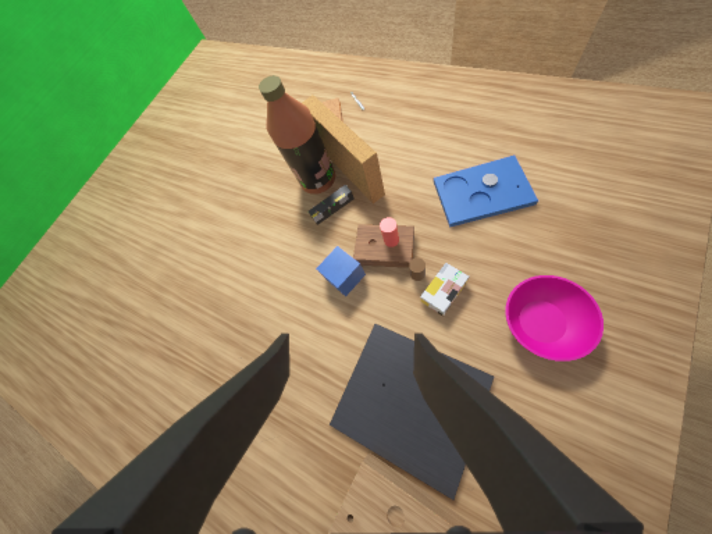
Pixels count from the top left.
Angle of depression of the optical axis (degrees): 65°
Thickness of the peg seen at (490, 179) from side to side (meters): 0.022m
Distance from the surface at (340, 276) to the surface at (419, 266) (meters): 0.110m
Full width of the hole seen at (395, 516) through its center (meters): 0.018m
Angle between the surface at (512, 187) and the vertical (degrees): 90°
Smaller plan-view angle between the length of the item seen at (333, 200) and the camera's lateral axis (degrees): 34°
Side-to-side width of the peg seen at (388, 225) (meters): 0.023m
